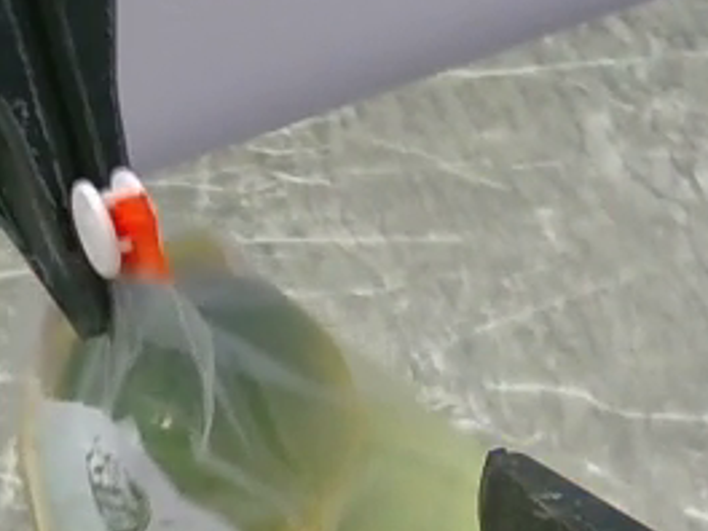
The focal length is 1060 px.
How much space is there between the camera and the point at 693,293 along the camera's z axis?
0.508 meters

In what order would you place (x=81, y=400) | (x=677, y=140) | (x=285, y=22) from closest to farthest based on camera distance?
(x=81, y=400), (x=677, y=140), (x=285, y=22)

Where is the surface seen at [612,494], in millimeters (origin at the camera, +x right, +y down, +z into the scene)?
(108, 97, 454)

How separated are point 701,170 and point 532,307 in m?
0.112

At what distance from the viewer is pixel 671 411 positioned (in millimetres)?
472

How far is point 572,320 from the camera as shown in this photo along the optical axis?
516 mm

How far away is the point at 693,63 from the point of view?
0.602 metres

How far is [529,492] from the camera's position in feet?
0.420

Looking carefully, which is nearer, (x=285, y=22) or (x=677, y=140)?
(x=677, y=140)

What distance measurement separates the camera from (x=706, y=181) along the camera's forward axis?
1.801 feet

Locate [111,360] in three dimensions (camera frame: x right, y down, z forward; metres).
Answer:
(-0.044, 0.017, 0.186)

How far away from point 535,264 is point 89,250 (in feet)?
1.287

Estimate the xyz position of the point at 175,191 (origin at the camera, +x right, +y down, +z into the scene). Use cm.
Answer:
(-11.1, -4.5, 64.9)

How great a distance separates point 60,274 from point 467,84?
0.486 metres

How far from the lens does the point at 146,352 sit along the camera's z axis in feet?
0.597

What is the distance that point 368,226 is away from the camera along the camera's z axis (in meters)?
0.588

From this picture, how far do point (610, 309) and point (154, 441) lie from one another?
1.178 feet

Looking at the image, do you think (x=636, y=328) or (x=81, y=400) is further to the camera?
(x=636, y=328)

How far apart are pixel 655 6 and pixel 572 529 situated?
57.3cm

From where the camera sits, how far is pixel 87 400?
0.192m

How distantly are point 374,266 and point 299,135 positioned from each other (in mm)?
123

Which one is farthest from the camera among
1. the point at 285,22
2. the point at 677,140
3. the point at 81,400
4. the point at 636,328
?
the point at 285,22
